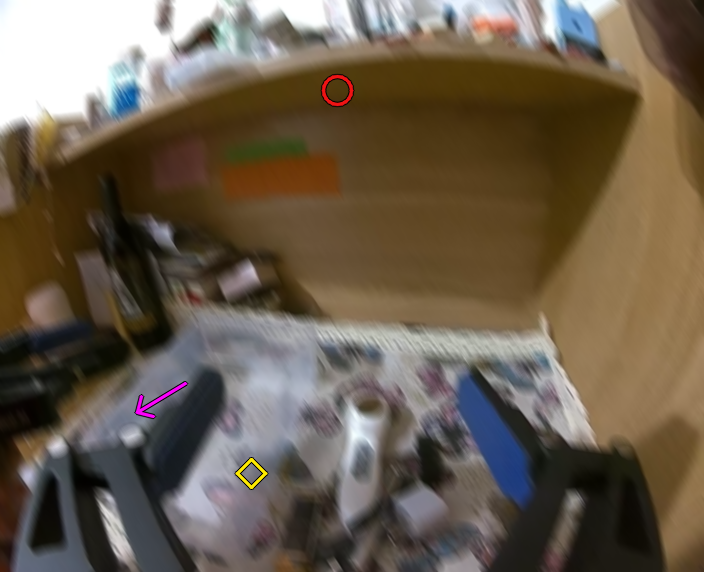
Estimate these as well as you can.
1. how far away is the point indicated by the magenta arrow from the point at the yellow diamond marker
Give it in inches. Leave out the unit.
5.9
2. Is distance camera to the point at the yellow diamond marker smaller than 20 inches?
yes
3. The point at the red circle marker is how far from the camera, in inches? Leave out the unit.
10.3
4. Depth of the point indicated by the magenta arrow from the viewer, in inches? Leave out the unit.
8.8
